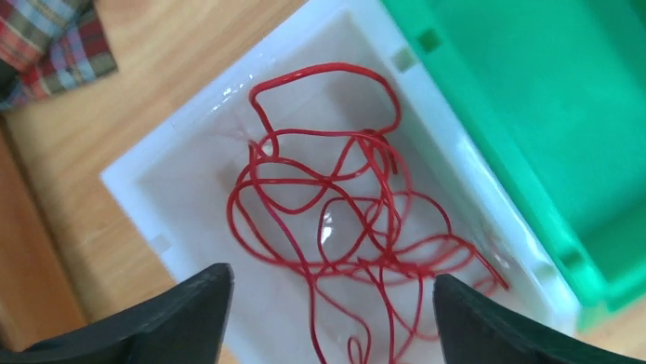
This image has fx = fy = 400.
- Determine whether the gripper fingers lie to the left or right of the white bin at (171,177) in image coordinates.
= right
- left or right: which way does the white bin at (171,177) go to reach the plaid cloth at (32,41)?
= left
- To head to the white bin at (171,177), should the plaid cloth at (32,41) move down or up in the image?
= down
